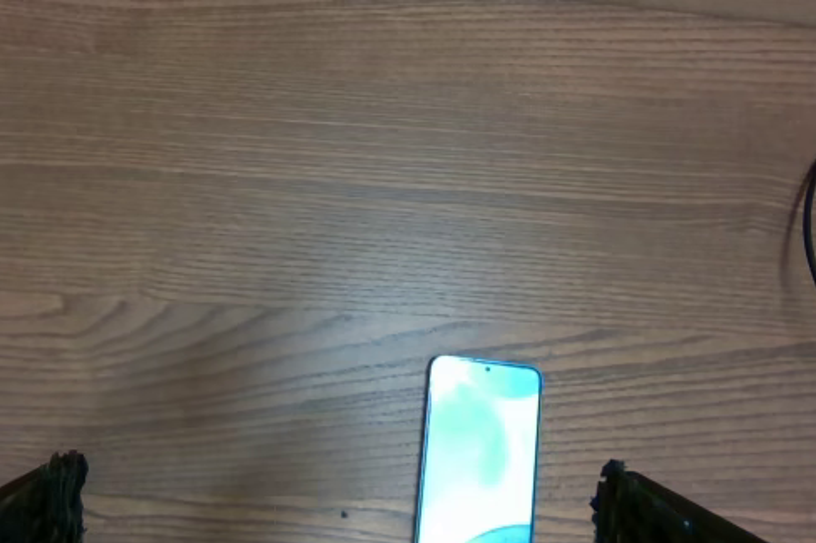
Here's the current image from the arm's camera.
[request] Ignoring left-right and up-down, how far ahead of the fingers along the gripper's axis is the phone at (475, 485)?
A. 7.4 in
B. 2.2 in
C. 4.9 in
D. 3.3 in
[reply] A
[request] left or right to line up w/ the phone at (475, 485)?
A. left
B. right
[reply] B
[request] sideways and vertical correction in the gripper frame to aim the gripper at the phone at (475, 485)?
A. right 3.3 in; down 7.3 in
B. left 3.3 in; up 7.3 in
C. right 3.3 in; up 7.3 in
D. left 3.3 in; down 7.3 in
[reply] A
